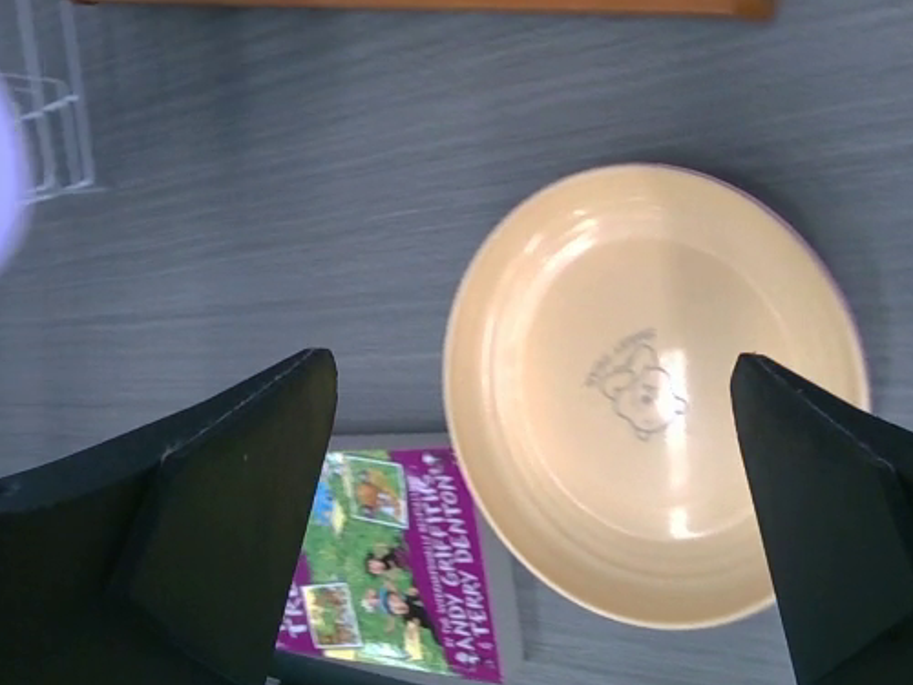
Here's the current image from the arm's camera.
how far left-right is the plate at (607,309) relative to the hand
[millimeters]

32 mm right

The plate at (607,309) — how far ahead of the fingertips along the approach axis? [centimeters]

12.3 cm

